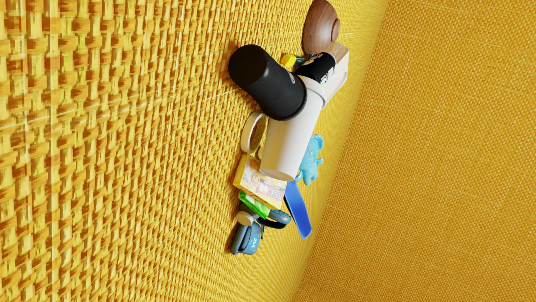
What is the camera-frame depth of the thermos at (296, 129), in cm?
87.7
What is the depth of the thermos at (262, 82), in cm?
73.2
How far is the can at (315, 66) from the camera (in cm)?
106.6
